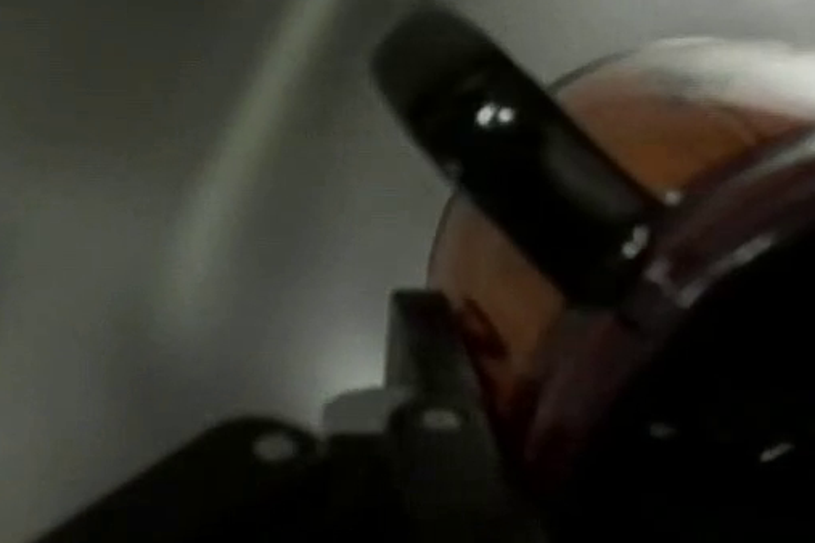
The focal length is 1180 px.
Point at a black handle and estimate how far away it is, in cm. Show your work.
Pixel: (520, 151)
Edge pixels: (471, 200), (561, 108)
Size in pixels = √((561 - 471)² + (200 - 108)²) = 129 px
Physical size ≈ 1.5 cm
Depth = focal length · physical size / size in pixels = 1180 · 1.5 / 129 = 13.7 cm
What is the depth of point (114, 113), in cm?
26.5
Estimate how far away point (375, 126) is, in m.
0.280
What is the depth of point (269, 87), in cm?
28.2
